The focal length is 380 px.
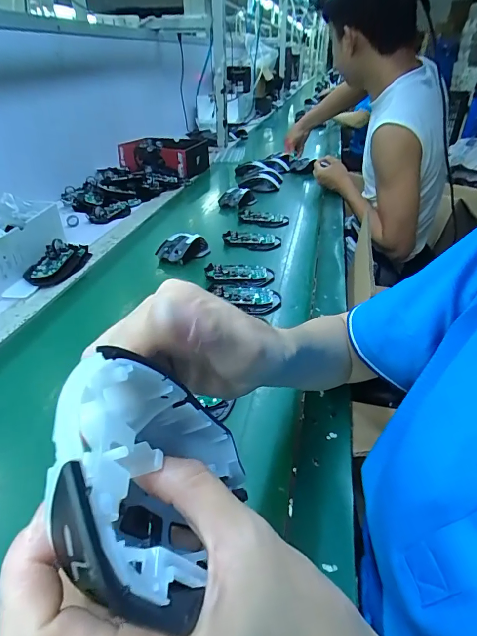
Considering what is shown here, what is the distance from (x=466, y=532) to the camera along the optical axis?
194mm

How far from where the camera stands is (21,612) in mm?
93

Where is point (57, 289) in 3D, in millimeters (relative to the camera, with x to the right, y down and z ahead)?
(-298, -47, 627)

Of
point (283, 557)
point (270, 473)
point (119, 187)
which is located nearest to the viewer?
point (283, 557)

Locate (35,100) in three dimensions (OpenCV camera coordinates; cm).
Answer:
(-54.4, -58.4, 102.5)

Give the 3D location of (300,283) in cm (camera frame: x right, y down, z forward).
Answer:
(10.6, -5.8, 64.5)

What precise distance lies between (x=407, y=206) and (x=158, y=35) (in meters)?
1.077

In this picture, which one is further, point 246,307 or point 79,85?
point 79,85

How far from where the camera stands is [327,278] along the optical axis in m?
0.663

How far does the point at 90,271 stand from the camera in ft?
2.268

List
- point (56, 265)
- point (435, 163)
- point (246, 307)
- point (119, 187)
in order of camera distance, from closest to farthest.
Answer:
point (246, 307) < point (56, 265) < point (435, 163) < point (119, 187)

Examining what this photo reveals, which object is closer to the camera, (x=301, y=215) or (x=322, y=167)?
(x=301, y=215)

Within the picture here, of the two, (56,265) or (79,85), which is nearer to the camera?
(56,265)

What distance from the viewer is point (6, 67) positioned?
82.5cm

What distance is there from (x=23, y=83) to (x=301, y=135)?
0.833m

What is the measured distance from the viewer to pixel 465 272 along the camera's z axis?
27.5cm

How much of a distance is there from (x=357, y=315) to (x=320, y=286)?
27.2 centimetres

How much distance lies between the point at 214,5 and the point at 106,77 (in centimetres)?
85.8

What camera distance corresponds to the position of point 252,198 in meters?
0.975

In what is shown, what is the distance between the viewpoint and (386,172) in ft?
2.808

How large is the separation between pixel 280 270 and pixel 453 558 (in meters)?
0.523

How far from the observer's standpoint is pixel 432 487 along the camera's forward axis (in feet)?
0.715

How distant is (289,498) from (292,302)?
0.319m
